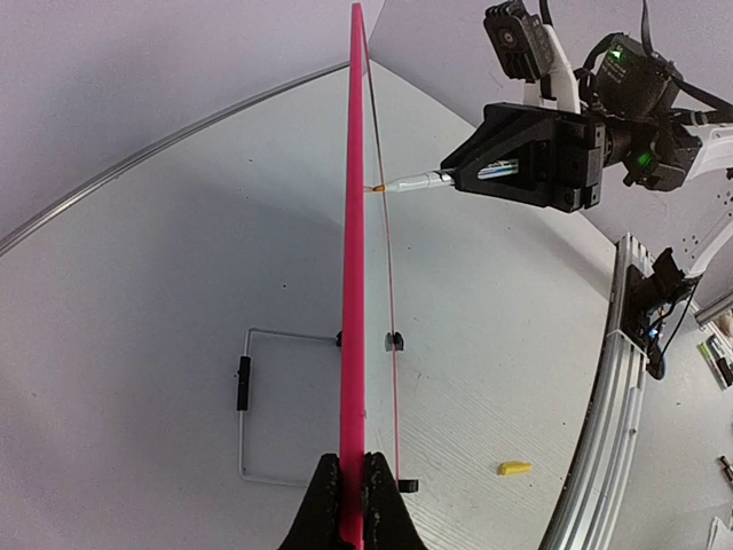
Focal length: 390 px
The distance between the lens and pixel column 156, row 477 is 29 cm.
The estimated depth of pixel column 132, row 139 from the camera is 47 cm.
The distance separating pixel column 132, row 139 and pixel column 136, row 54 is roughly 13 cm.
